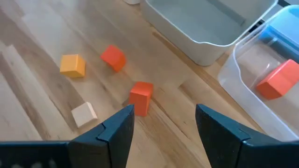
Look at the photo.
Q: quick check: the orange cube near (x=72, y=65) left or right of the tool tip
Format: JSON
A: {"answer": "left"}
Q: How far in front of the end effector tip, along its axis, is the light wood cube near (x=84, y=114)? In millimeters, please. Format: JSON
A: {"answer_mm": 115}
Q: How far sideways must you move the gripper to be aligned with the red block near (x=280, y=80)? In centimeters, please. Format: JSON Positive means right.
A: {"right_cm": 18.2}
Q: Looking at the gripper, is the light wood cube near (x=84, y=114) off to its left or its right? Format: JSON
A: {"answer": "left"}
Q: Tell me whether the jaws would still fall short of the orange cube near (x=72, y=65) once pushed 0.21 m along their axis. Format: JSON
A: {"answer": false}
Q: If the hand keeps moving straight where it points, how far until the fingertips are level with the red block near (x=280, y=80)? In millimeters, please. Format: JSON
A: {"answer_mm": 119}
